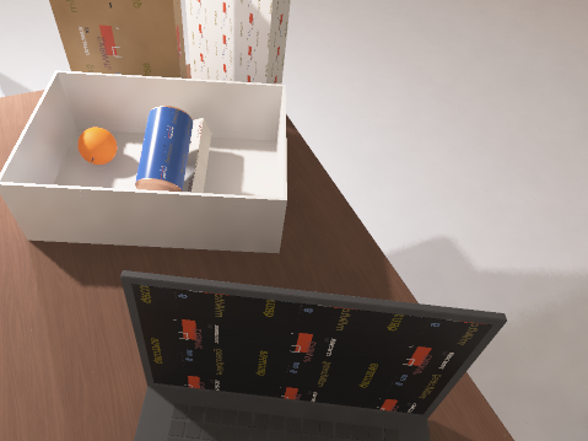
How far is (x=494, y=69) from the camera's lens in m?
2.500

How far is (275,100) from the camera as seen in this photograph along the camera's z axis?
0.775m

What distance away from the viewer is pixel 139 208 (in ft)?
1.954

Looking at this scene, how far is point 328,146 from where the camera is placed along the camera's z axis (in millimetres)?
1962

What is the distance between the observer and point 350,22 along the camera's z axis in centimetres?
268.3

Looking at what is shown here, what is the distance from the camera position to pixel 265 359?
1.520 feet

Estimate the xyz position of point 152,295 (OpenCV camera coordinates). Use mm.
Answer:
(-128, 68, 396)

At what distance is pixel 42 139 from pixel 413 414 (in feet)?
2.144

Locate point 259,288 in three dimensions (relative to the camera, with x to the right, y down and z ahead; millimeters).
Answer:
(-31, 59, 390)

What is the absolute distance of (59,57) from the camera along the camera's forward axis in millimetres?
2186

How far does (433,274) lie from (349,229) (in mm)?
962

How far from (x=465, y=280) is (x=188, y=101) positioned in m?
1.198

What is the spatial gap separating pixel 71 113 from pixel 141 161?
27.3 centimetres

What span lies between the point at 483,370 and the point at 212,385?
3.687 feet

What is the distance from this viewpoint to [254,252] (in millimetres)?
678

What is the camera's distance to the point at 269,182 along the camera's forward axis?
2.535 ft

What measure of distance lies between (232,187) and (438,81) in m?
1.931

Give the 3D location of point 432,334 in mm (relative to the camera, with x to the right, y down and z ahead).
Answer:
(126, 105, 418)
